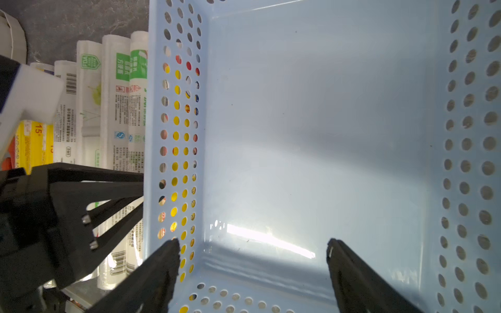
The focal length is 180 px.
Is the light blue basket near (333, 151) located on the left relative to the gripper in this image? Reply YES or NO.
NO

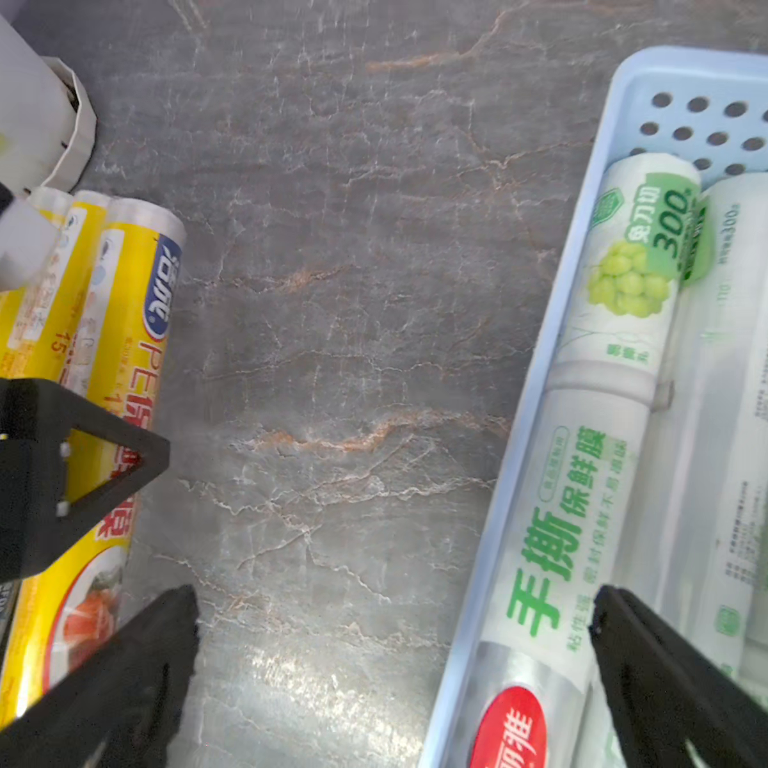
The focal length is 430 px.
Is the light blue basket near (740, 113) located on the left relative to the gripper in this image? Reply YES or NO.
NO

